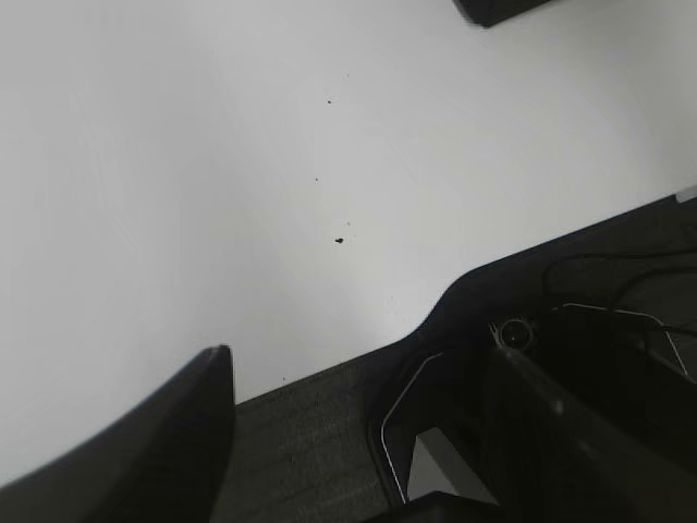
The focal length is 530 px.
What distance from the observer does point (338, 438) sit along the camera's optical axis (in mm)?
1094

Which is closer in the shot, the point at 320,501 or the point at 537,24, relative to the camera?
the point at 537,24

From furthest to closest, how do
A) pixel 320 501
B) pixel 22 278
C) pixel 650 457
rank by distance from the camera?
pixel 320 501
pixel 22 278
pixel 650 457

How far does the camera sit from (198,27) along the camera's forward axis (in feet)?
1.10

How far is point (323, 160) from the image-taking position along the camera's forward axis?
1.083 feet

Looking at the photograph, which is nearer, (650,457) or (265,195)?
(650,457)

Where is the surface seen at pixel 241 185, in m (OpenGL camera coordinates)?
(-0.064, 0.035, -0.321)

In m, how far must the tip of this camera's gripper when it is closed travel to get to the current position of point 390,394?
1.00

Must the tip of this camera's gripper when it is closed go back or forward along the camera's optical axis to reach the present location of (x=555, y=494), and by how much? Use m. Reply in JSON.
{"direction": "back", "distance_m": 0.036}

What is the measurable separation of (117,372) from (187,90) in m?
0.17

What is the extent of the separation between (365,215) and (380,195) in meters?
0.02

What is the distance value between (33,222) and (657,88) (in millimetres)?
399

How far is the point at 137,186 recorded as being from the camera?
1.032ft

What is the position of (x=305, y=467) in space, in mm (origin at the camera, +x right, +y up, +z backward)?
(-87, -451, -1084)

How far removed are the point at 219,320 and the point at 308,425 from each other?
2.783 ft

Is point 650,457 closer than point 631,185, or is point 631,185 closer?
point 650,457

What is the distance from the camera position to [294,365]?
30.6cm

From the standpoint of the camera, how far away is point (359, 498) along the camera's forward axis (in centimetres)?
108.8

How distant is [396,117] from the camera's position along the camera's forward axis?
0.34 m

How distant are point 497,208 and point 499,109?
66mm

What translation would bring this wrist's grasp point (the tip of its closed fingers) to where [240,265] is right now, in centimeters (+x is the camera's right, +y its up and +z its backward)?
(-6.5, 1.9, -19.2)

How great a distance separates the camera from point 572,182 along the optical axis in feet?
1.13

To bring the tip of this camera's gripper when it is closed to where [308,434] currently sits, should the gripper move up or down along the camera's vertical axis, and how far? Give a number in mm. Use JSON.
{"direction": "down", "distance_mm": 354}

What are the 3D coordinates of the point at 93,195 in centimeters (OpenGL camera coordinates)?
(-14.7, 2.8, -31.1)

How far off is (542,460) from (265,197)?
0.25 meters

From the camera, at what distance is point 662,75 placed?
363 millimetres

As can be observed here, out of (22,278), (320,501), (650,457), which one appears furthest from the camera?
(320,501)
